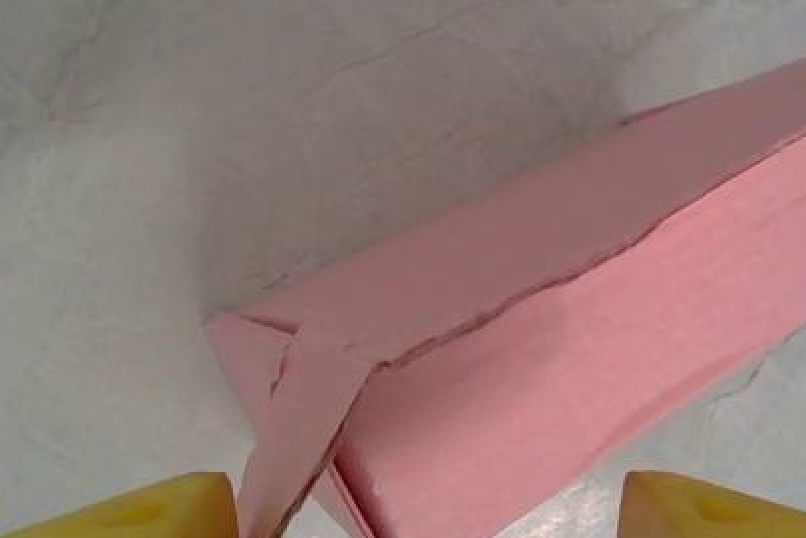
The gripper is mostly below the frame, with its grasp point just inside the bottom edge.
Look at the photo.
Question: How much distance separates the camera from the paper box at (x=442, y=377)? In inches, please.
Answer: around 5 inches

